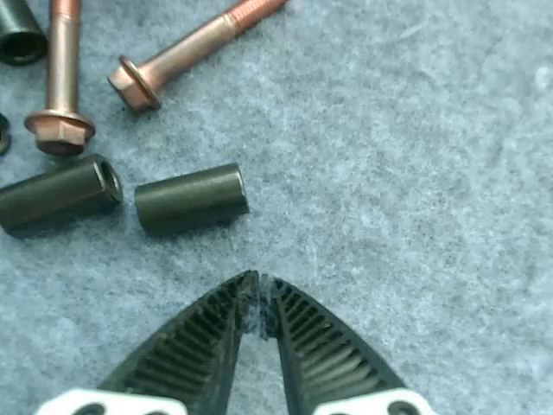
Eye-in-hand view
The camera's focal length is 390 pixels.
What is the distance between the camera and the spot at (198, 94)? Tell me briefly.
Depth: 14.7cm.
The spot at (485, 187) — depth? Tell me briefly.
Somewhere near 14.8cm.
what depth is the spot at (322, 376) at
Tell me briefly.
Estimated at 8.4cm.
